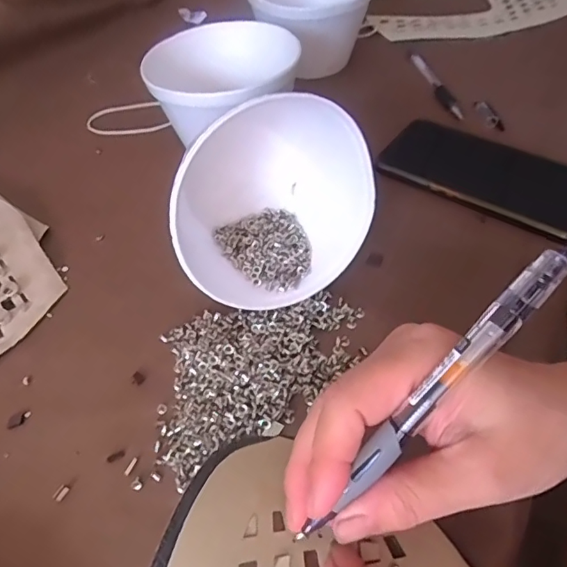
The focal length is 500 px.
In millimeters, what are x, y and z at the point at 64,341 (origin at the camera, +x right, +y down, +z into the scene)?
(-148, 39, 332)

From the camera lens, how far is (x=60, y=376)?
12.40 inches

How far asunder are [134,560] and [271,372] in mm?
122

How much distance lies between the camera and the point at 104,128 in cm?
49.4

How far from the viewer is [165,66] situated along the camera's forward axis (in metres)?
0.422

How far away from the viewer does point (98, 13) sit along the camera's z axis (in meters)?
0.618

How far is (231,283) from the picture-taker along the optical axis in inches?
12.93

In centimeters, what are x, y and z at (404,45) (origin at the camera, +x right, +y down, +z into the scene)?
(13.0, -25.6, 54.8)

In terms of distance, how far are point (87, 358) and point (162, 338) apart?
5.0cm

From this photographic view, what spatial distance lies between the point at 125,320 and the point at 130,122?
0.245 m

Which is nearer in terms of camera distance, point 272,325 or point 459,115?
point 272,325

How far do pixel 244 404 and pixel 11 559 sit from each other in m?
0.140

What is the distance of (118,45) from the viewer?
1.960ft

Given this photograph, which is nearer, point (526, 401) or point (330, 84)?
point (526, 401)

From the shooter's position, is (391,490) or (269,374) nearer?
(391,490)

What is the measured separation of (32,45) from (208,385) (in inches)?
18.16

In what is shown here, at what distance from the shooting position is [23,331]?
1.101ft

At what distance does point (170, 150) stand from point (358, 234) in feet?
0.692

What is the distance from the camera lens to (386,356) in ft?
0.615

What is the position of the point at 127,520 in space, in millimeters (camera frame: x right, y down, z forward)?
(-82, 124, 258)

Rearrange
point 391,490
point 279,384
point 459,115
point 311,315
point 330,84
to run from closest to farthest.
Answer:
point 391,490, point 279,384, point 311,315, point 459,115, point 330,84

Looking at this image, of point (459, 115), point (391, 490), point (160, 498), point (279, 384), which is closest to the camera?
point (391, 490)

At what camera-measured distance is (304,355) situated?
1.021ft
